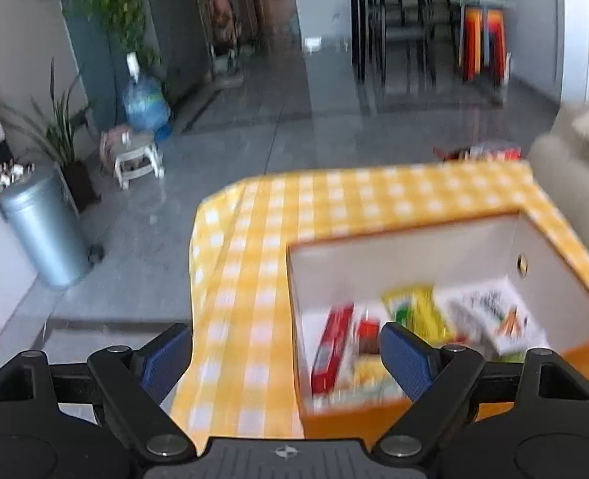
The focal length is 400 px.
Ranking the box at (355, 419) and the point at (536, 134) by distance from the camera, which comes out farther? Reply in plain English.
The point at (536, 134) is further.

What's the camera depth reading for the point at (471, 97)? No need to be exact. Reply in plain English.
I'd say 2.4 metres.

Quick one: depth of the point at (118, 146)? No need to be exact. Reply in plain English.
Depth: 1.9 metres.

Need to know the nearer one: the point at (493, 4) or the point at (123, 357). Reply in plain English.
The point at (123, 357).

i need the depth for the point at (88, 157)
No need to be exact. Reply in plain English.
Its depth is about 2.1 metres.

